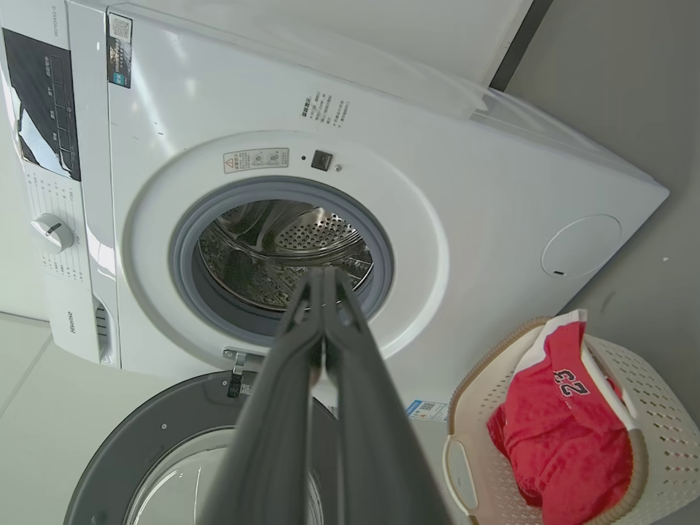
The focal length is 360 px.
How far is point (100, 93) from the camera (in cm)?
36.6
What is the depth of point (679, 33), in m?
0.507
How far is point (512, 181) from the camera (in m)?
0.440
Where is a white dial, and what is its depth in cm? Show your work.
Pixel: (56, 238)
Opposite edges: (43, 214), (62, 251)
Span in pixels = √((62 − 43)² + (251 − 214)²) = 42 px
Actual span ≈ 5.3 cm
Depth = focal length × actual span / span in pixels = 360 × 5.3 / 42 = 45.4 cm
